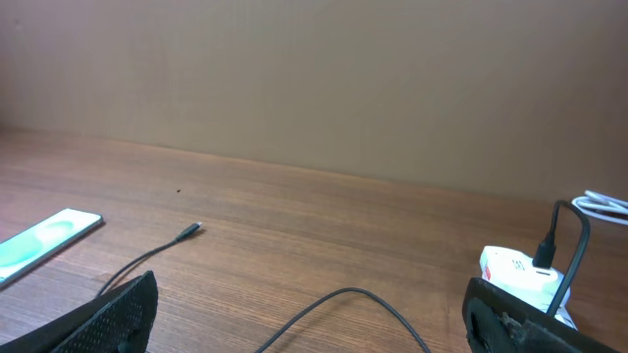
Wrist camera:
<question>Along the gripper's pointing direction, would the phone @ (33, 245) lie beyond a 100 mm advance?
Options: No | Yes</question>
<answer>Yes</answer>
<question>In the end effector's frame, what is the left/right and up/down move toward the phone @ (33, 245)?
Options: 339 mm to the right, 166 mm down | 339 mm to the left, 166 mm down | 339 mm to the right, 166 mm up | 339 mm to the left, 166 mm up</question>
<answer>339 mm to the left, 166 mm down</answer>
